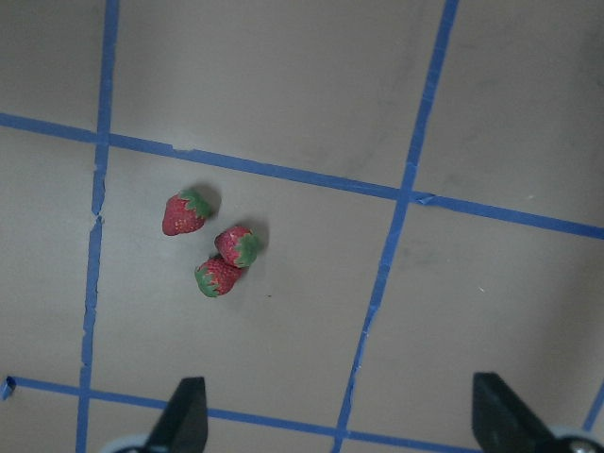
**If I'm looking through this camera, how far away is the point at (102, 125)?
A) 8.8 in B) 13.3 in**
B) 13.3 in

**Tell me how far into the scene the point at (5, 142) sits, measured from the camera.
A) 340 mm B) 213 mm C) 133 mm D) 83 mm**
A) 340 mm

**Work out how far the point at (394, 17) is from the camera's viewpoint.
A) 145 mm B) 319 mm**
B) 319 mm

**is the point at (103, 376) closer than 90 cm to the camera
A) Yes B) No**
A) Yes

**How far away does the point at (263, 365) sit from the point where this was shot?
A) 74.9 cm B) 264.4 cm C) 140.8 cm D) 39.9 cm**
D) 39.9 cm

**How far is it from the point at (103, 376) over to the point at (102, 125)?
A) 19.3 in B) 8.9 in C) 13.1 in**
B) 8.9 in

